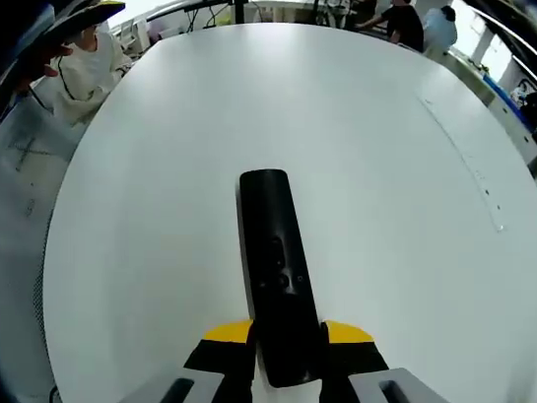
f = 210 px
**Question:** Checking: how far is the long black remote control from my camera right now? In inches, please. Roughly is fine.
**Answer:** 4

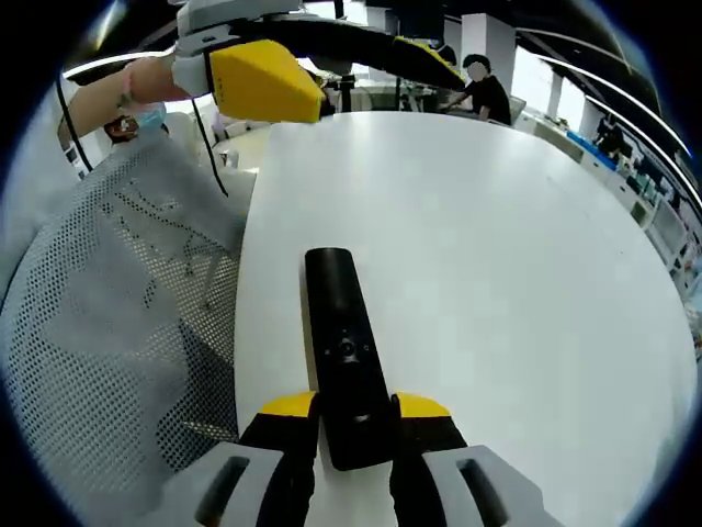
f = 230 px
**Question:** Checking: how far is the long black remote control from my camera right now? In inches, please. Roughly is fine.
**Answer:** 4

